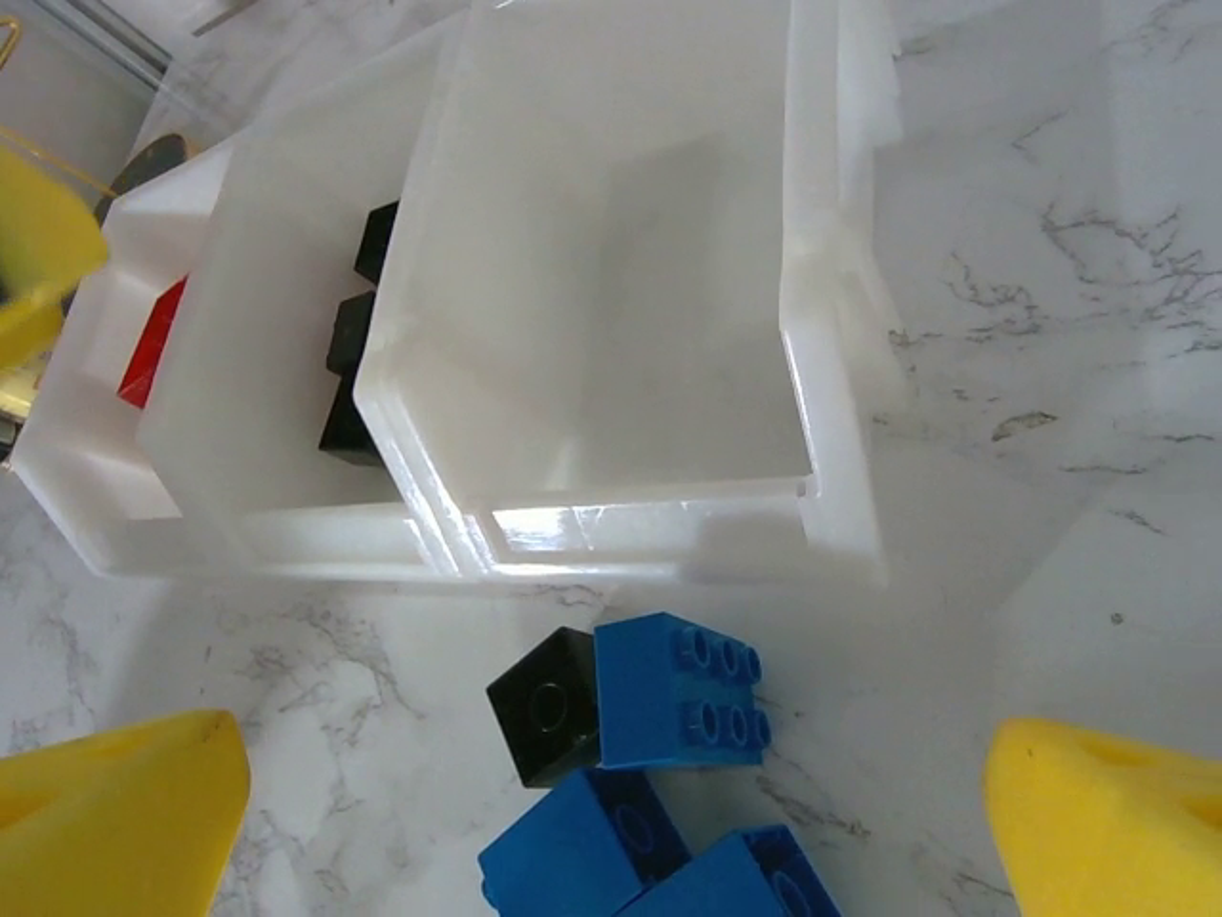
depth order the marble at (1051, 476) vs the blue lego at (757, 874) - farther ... the marble
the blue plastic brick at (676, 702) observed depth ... 6 inches
